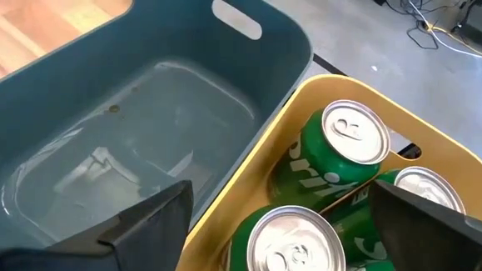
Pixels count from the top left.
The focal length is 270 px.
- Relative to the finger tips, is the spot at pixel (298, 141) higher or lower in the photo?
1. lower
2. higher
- 2.
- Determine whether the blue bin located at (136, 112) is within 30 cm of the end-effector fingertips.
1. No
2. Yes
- 2.
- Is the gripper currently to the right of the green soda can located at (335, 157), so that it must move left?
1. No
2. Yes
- 1.
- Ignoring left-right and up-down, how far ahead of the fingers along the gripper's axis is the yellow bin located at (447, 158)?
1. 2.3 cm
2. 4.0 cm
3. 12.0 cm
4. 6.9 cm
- 3.
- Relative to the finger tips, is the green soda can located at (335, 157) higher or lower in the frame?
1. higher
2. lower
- 1.
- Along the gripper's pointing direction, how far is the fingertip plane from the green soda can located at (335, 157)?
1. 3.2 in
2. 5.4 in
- 1.
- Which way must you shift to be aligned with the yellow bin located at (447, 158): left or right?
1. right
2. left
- 1.
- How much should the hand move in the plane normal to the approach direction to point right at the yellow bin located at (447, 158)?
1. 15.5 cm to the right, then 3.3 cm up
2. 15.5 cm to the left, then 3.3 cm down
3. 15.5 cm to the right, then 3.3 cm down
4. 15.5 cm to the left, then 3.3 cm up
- 3.
